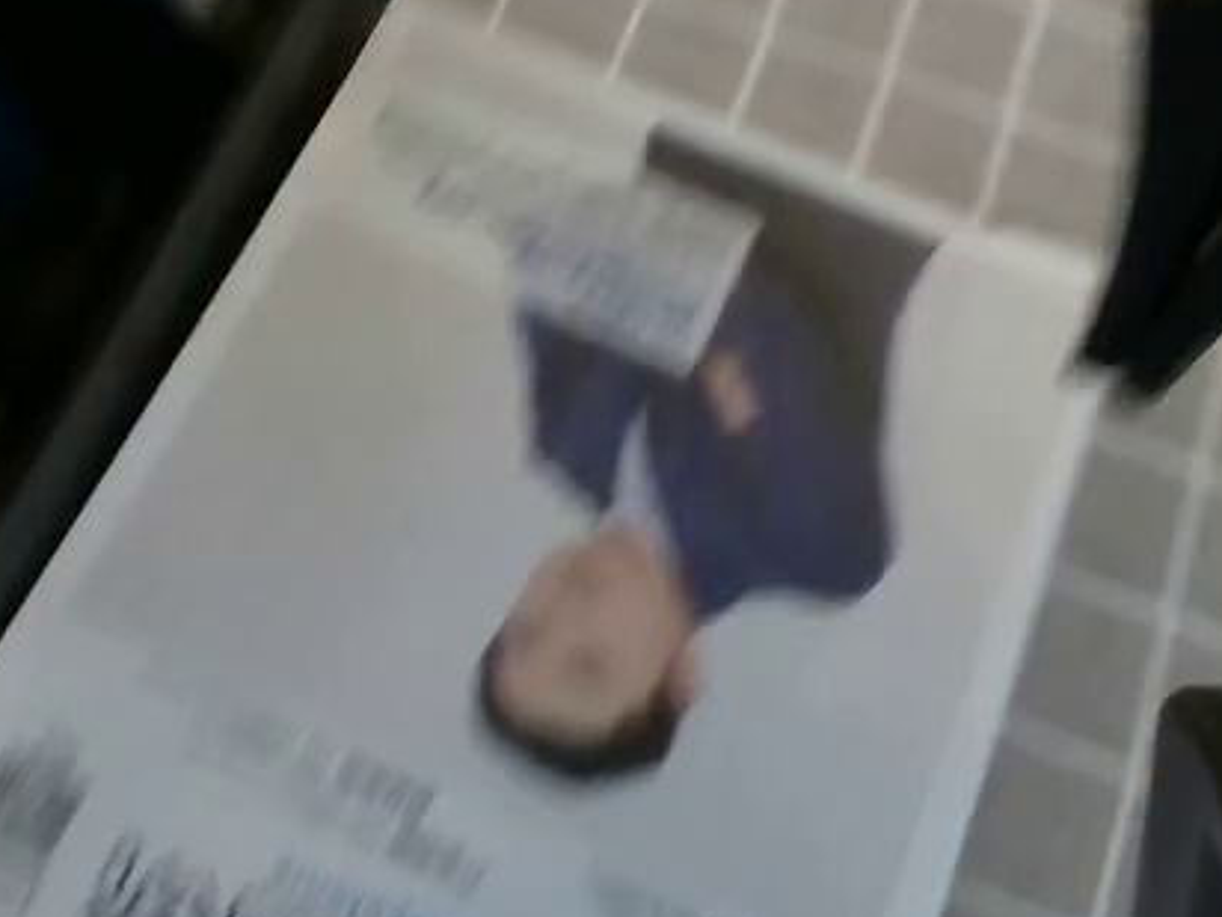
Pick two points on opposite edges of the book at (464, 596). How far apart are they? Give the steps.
True size ≈ 23.0 cm
Endpoints: (116, 458), (975, 801)
Size in the image = √((975 − 116)² + (801 − 458)²) = 925 px
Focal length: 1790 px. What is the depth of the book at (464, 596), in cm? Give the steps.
Distance = focal length × true size / size in the image = 1790 × 23.0 / 925 = 44.5 cm
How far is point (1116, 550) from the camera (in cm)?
51.2
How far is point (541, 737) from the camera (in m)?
0.436
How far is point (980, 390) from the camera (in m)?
0.486
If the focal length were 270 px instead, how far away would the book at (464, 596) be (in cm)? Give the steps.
Distance = focal length × true size / size in the image = 270 × 23.0 / 925 = 6.7 cm
